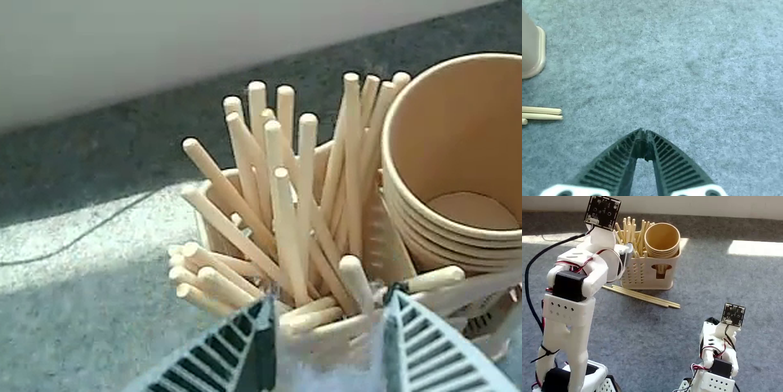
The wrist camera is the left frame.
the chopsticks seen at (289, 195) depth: 192 millimeters
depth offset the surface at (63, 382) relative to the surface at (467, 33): -109 millimeters
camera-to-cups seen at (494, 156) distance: 235 millimeters
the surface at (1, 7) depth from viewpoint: 406 millimeters
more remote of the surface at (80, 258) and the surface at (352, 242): the surface at (80, 258)
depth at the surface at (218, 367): 111 millimeters
